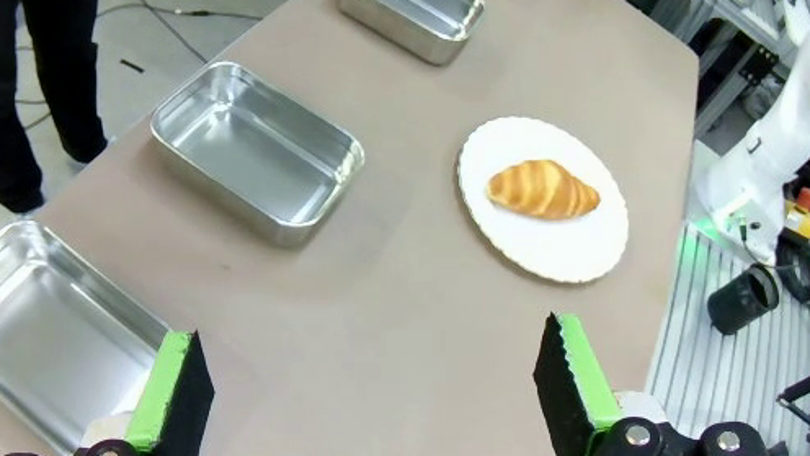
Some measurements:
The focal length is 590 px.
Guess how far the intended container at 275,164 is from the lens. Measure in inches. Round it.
It's about 23 inches away.
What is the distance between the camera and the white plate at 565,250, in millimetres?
About 613 millimetres.
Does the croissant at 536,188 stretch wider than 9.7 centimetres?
No.
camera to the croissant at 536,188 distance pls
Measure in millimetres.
Looks like 611 millimetres.
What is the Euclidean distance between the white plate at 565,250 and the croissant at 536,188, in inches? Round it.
Best guess: 3 inches.
